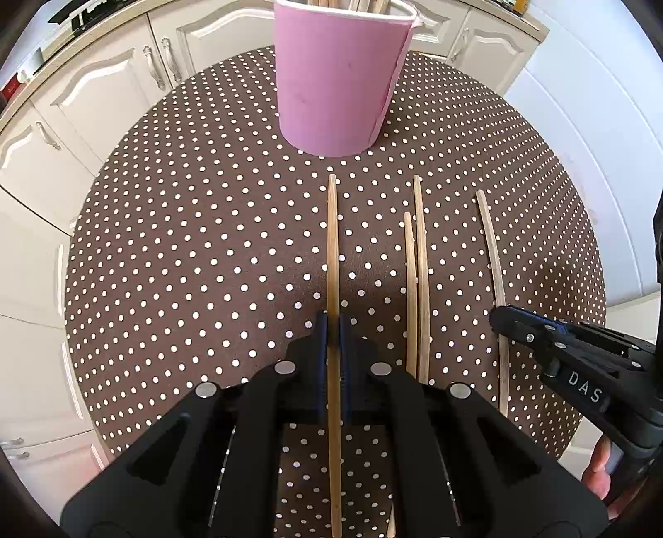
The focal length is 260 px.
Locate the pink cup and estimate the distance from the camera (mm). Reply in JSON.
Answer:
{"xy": [336, 79], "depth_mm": 112}

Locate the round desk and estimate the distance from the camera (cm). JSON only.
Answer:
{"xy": [187, 248], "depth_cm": 14.2}

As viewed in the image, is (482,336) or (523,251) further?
(523,251)

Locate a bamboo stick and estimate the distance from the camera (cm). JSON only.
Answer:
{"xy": [332, 248], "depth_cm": 14.8}

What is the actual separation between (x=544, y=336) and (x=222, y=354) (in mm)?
175

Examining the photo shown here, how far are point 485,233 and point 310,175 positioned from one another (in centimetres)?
13.5

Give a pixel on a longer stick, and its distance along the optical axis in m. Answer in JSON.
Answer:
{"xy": [421, 257], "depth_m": 0.154}

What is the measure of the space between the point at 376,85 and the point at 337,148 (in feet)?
0.18

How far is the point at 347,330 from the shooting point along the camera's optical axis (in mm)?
102

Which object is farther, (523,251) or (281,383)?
(523,251)

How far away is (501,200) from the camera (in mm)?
181

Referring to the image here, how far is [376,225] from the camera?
0.523ft

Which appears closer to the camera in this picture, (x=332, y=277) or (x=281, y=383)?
(x=281, y=383)

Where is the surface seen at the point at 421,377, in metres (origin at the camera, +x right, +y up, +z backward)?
(0.051, -0.071, -0.130)

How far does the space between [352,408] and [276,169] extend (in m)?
0.15

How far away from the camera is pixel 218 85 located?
19.2 cm

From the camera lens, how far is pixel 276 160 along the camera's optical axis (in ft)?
0.55

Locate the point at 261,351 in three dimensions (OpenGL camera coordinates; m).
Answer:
(-0.039, -0.052, -0.129)

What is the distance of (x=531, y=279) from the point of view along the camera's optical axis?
16.2cm

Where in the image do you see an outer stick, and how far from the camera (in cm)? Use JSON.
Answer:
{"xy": [491, 253], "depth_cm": 16.1}

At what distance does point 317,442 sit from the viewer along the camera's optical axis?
0.379 feet

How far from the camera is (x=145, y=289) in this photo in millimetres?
130
